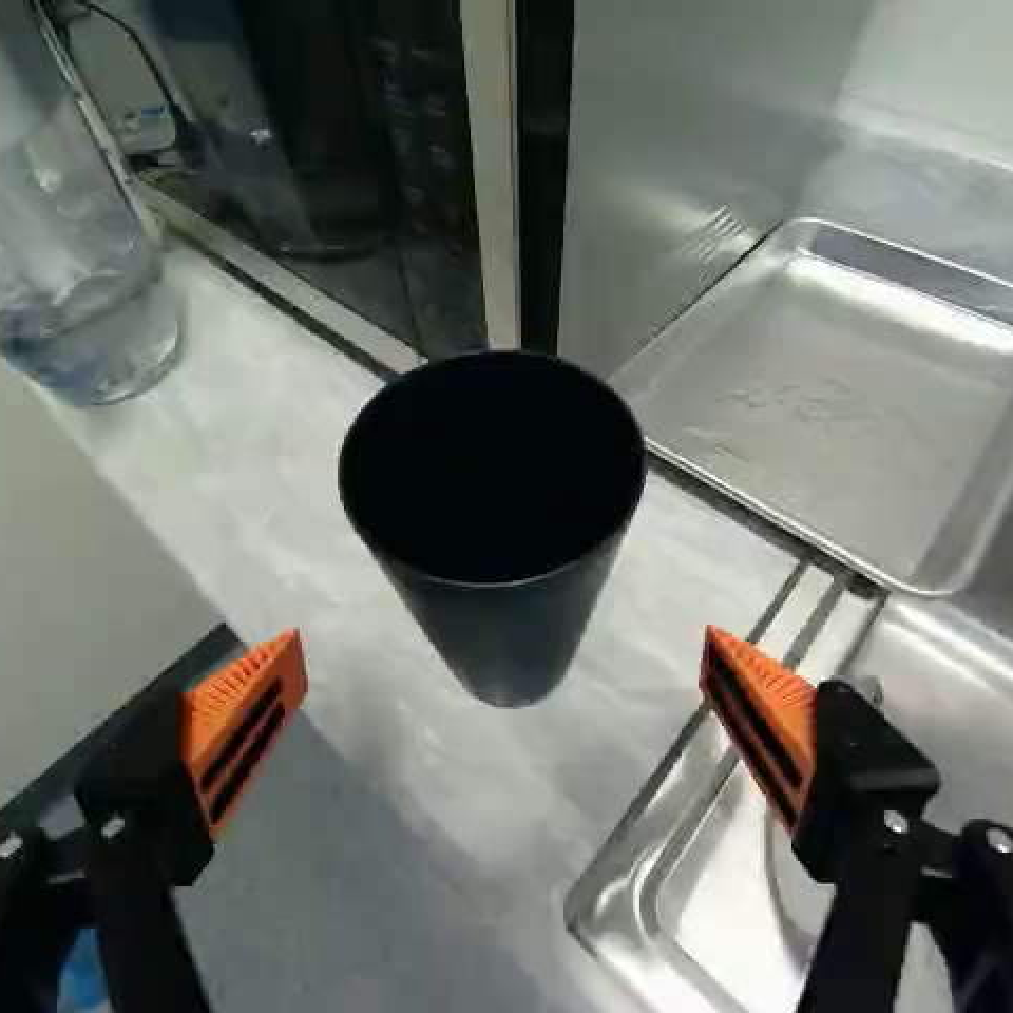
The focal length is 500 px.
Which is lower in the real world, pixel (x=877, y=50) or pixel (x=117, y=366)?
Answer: Pixel (x=117, y=366).
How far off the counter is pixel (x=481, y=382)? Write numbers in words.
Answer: Six inches.
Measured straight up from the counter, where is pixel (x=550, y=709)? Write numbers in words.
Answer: Zero inches.
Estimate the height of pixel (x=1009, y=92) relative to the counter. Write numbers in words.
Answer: Five inches.
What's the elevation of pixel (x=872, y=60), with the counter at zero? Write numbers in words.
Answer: Five inches.
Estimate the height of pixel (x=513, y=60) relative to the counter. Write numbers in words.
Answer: Nine inches.
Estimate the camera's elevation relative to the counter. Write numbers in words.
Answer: Eleven inches.
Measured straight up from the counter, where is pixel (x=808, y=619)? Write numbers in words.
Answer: Zero inches.
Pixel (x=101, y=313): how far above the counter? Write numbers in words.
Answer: Three inches.
